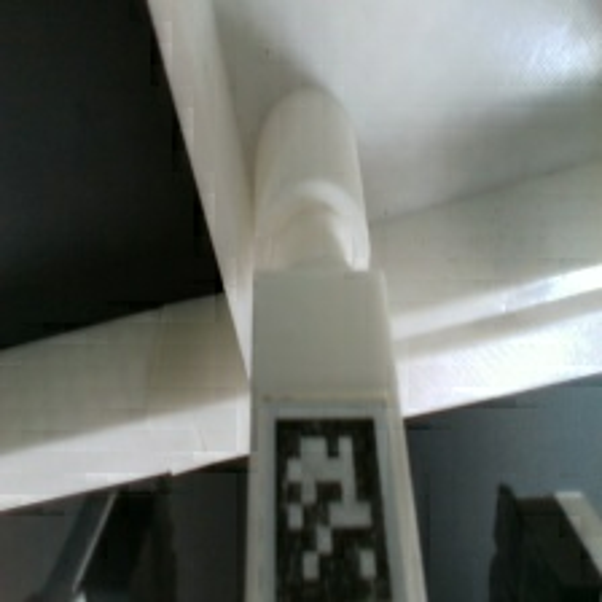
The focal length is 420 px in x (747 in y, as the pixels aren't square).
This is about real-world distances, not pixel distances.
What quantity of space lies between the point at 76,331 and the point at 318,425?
13.3 centimetres

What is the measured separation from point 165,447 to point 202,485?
2.93 inches

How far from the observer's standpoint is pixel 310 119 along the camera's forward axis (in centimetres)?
12.2

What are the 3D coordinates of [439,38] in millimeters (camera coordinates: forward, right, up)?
(123, 39, 42)

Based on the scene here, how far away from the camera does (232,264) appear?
120 millimetres

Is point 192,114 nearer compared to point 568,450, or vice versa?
point 192,114

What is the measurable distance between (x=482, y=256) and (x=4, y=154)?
0.154 metres

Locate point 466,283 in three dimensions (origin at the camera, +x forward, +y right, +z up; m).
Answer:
(0.135, 0.051, 0.002)

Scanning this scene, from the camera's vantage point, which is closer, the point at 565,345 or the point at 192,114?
the point at 192,114

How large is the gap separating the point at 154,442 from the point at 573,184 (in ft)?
0.502

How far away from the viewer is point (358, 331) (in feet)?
0.264

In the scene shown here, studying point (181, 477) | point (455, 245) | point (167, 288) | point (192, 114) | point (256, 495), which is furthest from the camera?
point (181, 477)

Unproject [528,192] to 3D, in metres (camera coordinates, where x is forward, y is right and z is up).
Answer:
(0.145, 0.076, 0.020)

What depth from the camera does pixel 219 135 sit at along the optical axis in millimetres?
112

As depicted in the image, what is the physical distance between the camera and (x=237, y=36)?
12.0cm

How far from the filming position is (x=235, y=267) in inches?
4.76

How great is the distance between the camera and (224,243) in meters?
0.116

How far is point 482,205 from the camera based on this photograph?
0.146m

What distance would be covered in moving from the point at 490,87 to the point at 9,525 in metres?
0.265

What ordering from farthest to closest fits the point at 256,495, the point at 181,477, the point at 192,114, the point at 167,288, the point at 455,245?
the point at 181,477 > the point at 167,288 > the point at 455,245 > the point at 192,114 > the point at 256,495

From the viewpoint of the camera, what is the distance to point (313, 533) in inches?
2.77

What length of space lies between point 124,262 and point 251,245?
5.7 centimetres
